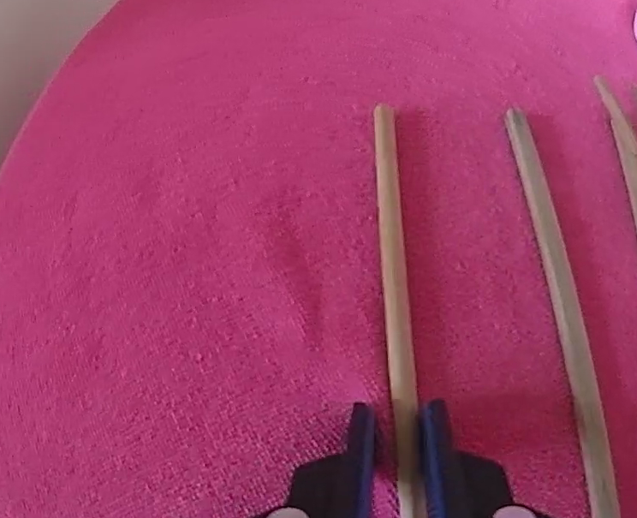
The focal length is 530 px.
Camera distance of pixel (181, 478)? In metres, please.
0.119 m
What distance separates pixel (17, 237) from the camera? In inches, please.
6.1 in
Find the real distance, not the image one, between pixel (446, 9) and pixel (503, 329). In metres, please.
0.136 m
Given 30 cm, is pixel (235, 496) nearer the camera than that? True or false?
true
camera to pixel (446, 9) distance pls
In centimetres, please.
19.4 cm
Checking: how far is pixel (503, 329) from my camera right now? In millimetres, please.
131 mm
